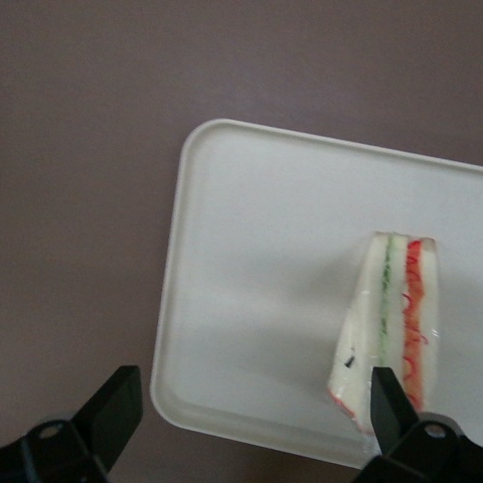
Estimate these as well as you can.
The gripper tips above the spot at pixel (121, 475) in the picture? yes
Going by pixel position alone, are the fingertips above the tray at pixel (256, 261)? no
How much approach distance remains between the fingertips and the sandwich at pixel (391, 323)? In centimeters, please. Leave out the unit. 11
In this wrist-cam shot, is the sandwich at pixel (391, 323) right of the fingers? yes
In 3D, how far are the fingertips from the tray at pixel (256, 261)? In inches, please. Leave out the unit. 6
